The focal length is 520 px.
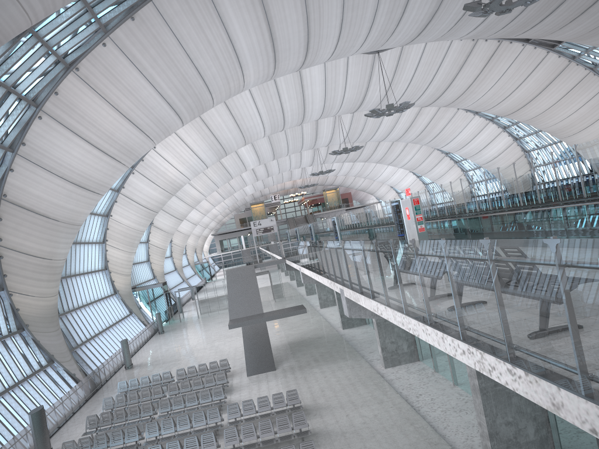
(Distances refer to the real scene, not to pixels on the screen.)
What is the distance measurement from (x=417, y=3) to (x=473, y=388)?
22176 mm

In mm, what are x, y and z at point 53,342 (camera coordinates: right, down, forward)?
(-13218, 6365, 27875)

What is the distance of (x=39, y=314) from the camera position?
27.3 metres

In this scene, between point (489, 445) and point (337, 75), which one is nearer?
point (489, 445)

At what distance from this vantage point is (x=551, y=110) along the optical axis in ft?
161

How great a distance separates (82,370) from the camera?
1160 inches

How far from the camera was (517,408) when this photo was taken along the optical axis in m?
12.4

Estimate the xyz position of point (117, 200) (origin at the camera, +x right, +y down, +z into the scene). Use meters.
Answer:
(-14.73, -1.97, 42.08)

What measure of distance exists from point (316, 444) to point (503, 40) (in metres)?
37.8

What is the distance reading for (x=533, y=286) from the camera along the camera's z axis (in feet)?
12.2

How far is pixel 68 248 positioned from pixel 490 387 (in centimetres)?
2457

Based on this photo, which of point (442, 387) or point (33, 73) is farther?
point (33, 73)

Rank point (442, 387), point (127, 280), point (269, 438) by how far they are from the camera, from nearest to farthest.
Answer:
point (269, 438) → point (442, 387) → point (127, 280)

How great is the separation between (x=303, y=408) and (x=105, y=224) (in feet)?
95.7

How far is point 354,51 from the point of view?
32557 millimetres

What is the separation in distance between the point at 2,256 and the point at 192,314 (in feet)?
103

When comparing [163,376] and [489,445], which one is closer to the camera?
[489,445]

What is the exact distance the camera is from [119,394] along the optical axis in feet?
75.1

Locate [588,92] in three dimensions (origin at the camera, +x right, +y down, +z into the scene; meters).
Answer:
(25.84, -11.81, 46.44)

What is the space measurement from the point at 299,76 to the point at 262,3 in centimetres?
1751

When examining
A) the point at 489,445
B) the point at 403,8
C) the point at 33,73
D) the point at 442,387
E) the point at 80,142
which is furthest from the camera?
the point at 403,8

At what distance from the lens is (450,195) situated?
20.5m

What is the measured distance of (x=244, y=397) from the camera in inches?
861
